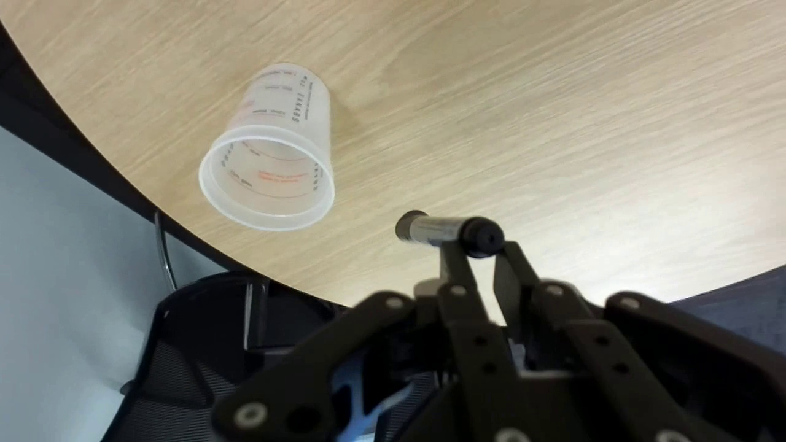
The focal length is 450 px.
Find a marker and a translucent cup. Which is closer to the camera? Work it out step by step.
Marker: at (476, 231), depth ≈ 16.1 cm
Translucent cup: at (266, 169), depth ≈ 36.7 cm
Depths: 16.1 < 36.7
Closer: marker
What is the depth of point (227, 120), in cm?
39.7
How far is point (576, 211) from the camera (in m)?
0.502
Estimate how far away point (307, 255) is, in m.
0.540
